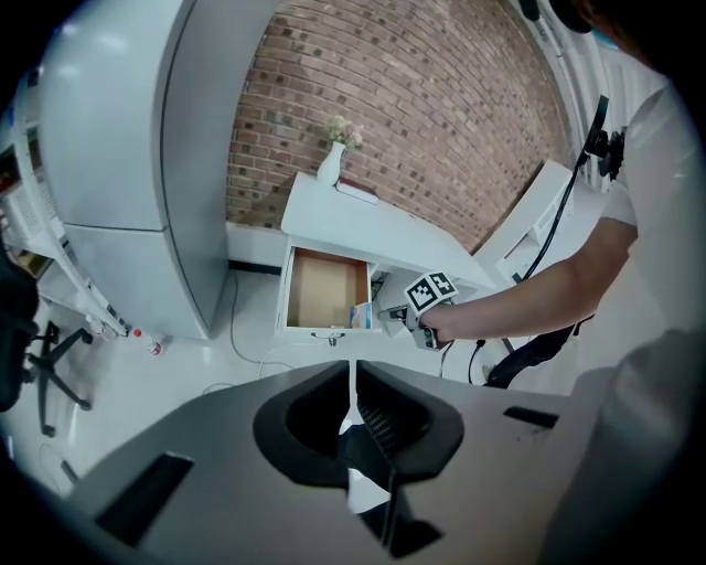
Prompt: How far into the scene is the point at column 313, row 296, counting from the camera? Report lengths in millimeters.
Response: Its depth is about 630 mm.

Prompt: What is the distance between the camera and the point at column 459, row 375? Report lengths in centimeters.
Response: Approximately 134.4 cm.

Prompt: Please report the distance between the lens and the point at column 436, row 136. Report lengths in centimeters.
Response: The depth is 76.6 cm.

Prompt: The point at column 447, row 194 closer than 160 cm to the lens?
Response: yep

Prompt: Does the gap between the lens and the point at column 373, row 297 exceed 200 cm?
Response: nope

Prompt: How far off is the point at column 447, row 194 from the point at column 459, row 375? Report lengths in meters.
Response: Approximately 1.635 m.

